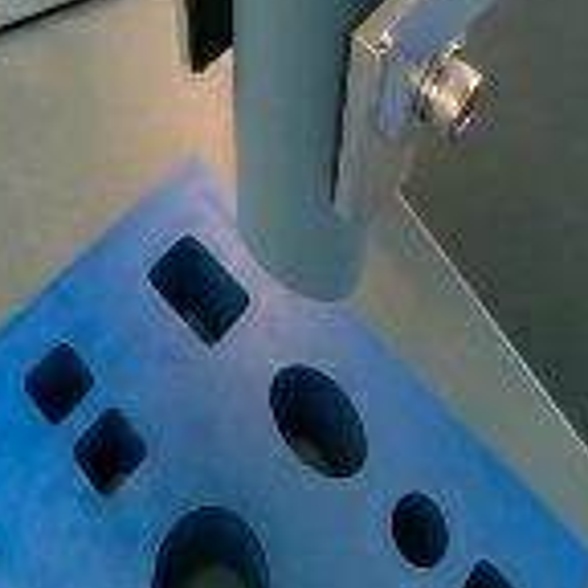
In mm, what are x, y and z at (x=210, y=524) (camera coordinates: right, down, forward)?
(-34, 69, 260)

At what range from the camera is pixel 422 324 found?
360 millimetres

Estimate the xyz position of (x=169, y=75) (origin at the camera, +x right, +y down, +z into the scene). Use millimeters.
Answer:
(-85, -111, 421)

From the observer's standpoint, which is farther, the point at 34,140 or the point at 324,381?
the point at 34,140

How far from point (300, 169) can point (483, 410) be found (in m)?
0.225

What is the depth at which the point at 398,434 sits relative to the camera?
0.274 metres

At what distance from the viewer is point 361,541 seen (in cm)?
25.2

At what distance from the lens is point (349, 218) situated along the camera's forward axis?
144mm

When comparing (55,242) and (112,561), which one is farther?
(55,242)

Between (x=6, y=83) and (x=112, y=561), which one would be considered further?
(x=6, y=83)

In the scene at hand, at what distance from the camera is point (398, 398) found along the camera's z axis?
0.281m

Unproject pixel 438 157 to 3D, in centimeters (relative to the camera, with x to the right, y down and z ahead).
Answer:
(8.5, -6.1, 37.8)

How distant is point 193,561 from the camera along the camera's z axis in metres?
0.279

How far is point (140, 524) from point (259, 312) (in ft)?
0.286

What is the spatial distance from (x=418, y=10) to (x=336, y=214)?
0.054m

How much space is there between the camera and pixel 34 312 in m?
0.275

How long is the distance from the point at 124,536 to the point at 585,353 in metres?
0.235

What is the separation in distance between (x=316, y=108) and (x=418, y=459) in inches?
6.36

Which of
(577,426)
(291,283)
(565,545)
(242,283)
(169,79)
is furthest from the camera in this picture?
(169,79)

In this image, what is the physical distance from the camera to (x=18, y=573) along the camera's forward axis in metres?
0.228

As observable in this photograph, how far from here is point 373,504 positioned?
25.9 centimetres

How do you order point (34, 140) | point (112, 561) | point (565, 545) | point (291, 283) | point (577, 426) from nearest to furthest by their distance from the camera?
point (291, 283) → point (112, 561) → point (565, 545) → point (577, 426) → point (34, 140)

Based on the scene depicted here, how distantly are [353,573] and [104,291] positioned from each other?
0.139 m
